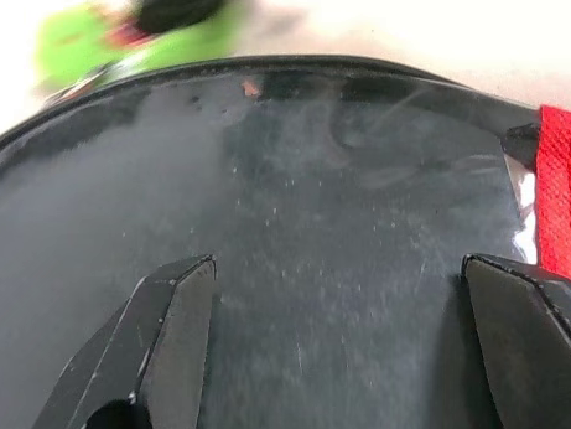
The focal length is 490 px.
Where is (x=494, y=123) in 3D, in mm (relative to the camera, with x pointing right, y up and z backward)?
(57, 25, -132)

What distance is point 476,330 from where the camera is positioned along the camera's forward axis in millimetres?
98

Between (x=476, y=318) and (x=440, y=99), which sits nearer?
(x=476, y=318)

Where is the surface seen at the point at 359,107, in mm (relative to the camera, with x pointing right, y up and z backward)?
(22, 31, -144)

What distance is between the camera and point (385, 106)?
0.14 metres

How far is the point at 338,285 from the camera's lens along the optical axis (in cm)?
10.7

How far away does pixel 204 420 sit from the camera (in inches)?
3.59

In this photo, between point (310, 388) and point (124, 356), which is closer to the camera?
point (124, 356)

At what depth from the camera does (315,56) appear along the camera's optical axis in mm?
154

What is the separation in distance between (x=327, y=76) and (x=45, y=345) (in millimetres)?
106

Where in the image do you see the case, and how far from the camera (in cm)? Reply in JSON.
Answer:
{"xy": [327, 179], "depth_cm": 12.9}

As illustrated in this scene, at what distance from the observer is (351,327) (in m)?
0.10

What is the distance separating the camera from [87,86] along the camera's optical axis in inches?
6.72

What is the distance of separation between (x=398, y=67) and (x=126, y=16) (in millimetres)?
113

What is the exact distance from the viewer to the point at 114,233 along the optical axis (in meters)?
0.12

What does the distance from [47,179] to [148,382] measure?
98mm

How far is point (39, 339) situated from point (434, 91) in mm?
121

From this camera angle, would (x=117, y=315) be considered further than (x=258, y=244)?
No
